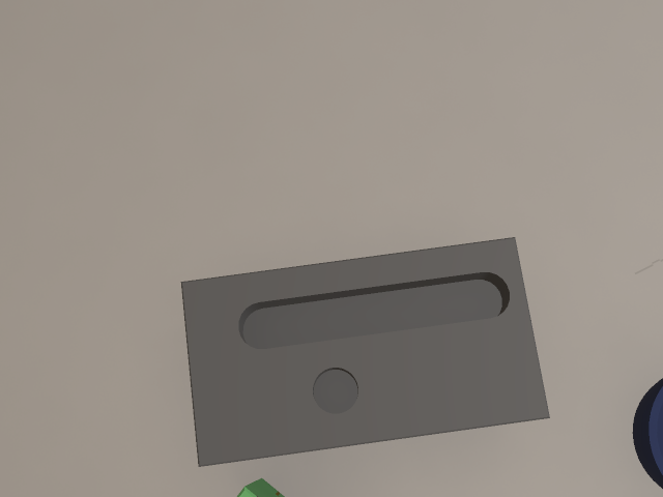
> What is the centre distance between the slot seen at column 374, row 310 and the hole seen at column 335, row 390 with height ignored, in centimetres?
2.9
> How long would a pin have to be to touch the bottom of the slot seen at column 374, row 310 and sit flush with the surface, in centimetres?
1.3
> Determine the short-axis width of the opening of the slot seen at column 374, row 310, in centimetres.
1.6
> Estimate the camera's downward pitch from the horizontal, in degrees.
77
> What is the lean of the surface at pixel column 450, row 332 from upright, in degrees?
90
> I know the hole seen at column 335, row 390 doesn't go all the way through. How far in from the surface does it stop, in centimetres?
0.8
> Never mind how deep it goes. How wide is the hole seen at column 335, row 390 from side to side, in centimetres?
1.5
